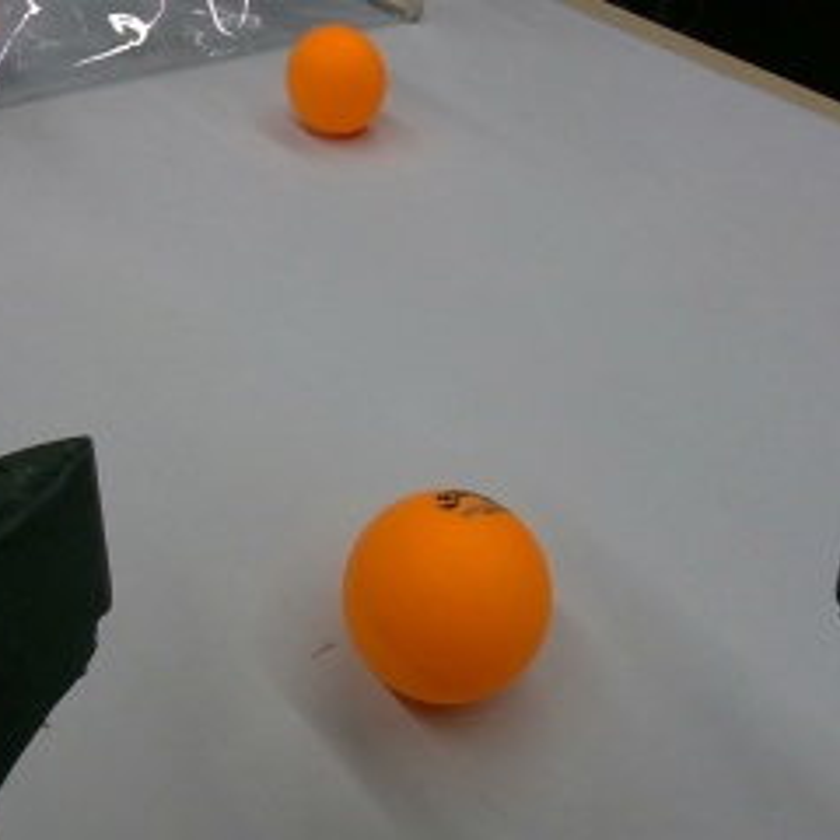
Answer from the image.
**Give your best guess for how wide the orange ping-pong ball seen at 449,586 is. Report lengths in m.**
The real width of the orange ping-pong ball seen at 449,586 is roughly 0.037 m.

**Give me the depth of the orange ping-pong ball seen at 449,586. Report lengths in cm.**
Looking through the camera, the orange ping-pong ball seen at 449,586 is about 12.8 cm away.

